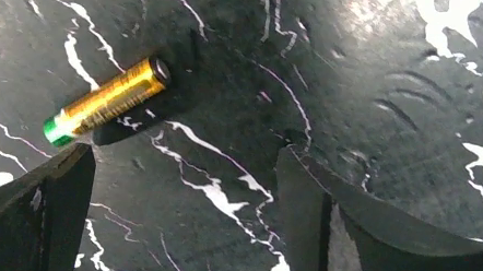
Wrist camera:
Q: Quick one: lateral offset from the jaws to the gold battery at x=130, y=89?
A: left 1.5 cm
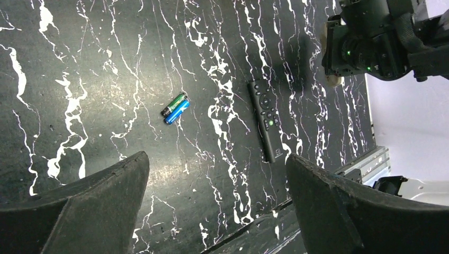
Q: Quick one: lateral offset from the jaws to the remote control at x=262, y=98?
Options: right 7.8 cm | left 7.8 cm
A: right 7.8 cm
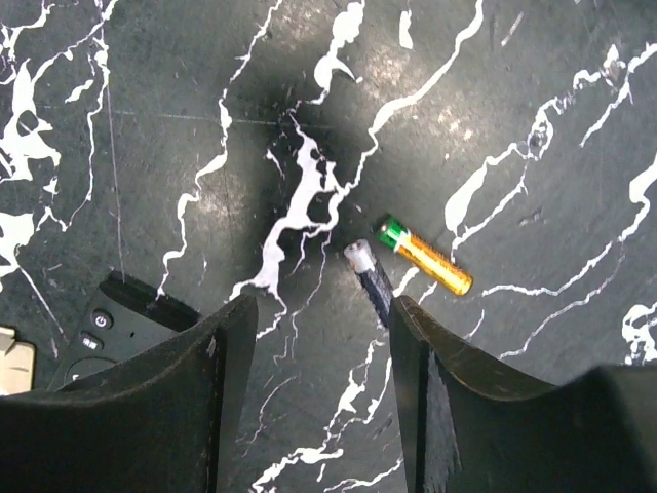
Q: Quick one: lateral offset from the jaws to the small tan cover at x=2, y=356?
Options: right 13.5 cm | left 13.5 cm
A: left 13.5 cm
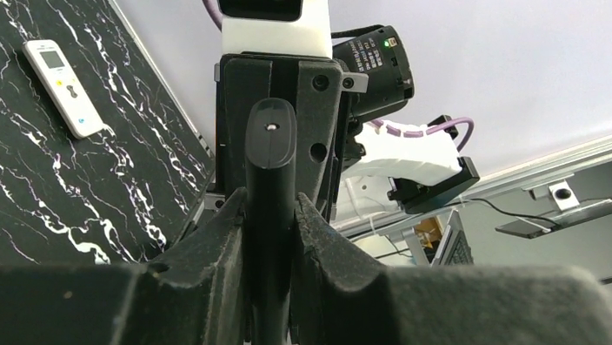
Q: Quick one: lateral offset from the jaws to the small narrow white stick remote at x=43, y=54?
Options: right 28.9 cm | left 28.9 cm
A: left 28.9 cm
